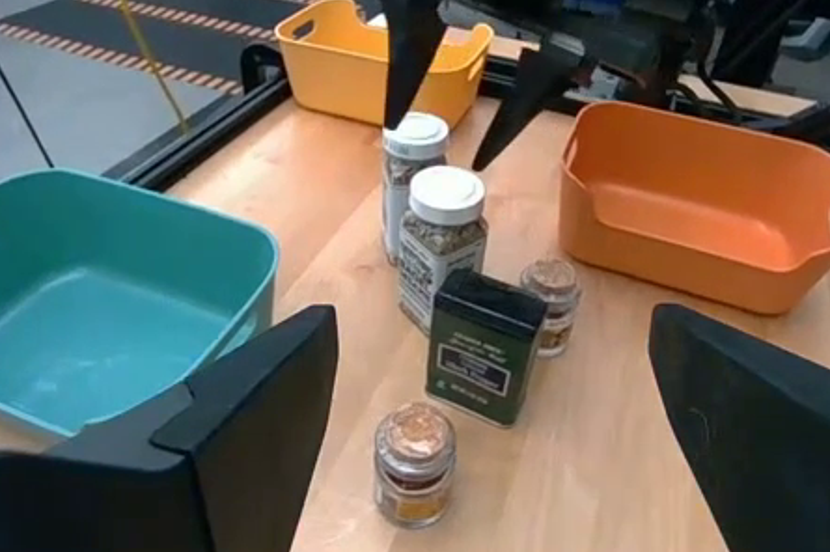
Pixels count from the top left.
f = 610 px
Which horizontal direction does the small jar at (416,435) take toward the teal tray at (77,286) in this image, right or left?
left

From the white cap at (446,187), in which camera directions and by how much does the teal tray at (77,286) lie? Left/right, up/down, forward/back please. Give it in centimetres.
left 25.6, down 6.5, forward 4.4

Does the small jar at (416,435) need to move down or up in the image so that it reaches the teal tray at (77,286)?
up

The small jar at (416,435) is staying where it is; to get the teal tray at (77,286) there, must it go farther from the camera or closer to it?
closer

